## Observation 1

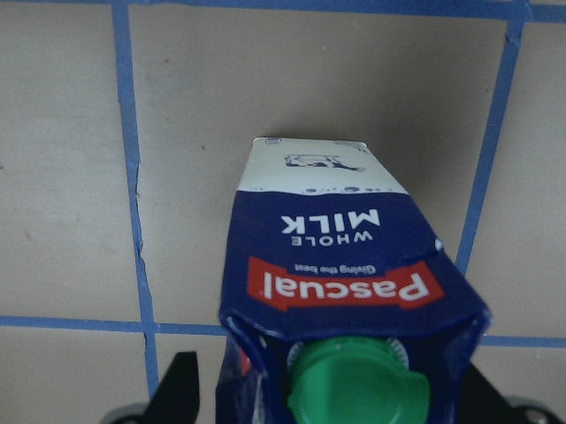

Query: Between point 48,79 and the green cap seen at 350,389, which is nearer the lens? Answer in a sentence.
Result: Between the green cap seen at 350,389 and point 48,79, the one closer to the camera is the green cap seen at 350,389.
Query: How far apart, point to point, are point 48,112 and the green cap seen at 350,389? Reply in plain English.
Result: Straight-line distance, point 48,112 to the green cap seen at 350,389: 10.3 inches.
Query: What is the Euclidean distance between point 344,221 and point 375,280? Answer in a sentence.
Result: Measured point to point, point 344,221 and point 375,280 are 1.3 inches apart.
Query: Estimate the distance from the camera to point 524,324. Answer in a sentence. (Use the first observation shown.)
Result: The distance from the camera to point 524,324 is 12.8 inches.
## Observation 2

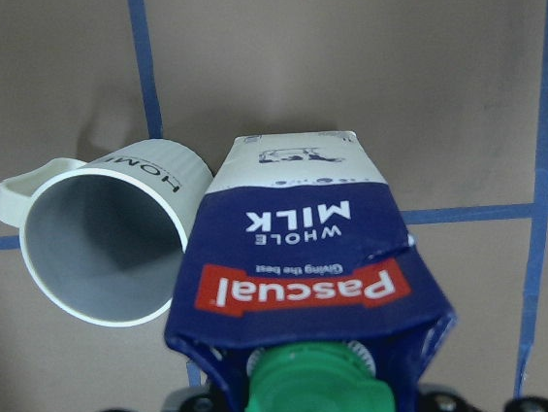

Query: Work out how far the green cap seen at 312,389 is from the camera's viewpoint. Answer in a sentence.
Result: The green cap seen at 312,389 appears at a camera distance of 4.2 inches.
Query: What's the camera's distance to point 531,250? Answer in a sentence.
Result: The camera sees point 531,250 at a depth of 11.9 inches.
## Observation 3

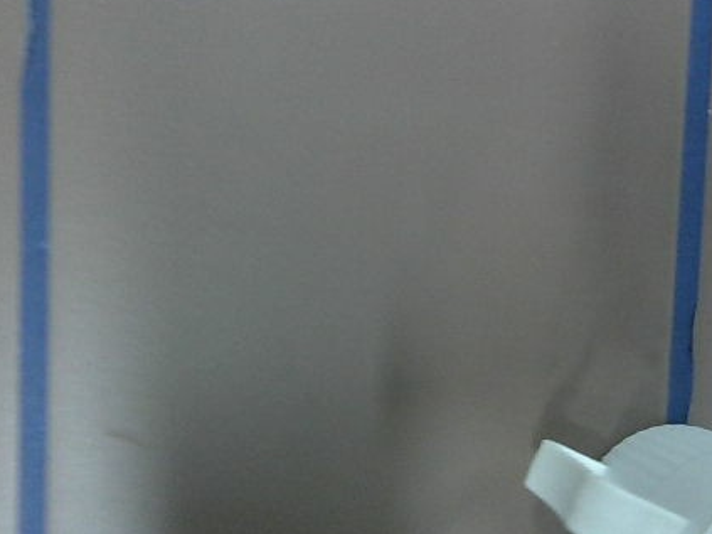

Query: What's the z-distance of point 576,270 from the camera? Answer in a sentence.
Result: The image puts point 576,270 at a depth of 11.5 inches.
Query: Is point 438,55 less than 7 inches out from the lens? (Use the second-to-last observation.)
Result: Nope.
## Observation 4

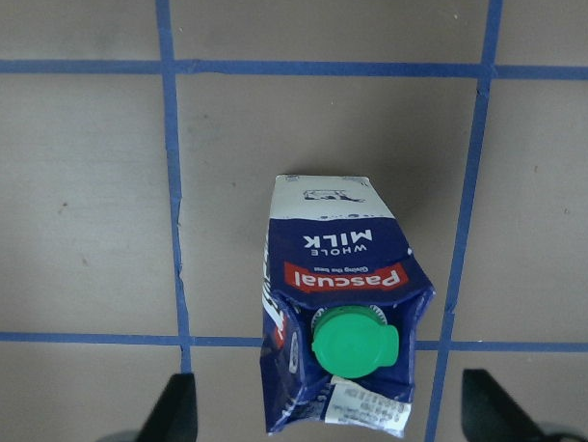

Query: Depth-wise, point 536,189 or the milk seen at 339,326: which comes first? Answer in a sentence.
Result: Measured from the camera, the closer of point 536,189 and the milk seen at 339,326 is the milk seen at 339,326.
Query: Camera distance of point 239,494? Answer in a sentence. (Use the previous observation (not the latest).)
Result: The distance from the camera to point 239,494 comes out to 11.3 inches.
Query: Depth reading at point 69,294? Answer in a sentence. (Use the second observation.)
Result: The range from the camera to point 69,294 is 9.0 inches.
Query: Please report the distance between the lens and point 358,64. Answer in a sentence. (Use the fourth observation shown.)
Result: Along the camera's viewing axis, point 358,64 is 13.1 inches out.
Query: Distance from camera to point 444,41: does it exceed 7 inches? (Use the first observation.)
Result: Yep.
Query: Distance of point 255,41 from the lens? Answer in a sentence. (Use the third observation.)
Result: Along the camera's viewing axis, point 255,41 is 11.4 inches out.
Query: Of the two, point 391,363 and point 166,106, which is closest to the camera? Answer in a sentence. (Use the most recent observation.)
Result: Measured from the camera, the closer of point 391,363 and point 166,106 is point 391,363.
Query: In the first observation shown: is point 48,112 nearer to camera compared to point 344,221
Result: Nope.
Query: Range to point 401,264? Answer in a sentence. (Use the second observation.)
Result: The estimated depth of point 401,264 from the camera is 5.1 inches.
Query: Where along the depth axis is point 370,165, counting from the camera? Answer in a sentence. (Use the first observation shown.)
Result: The depth of point 370,165 is 8.1 inches.
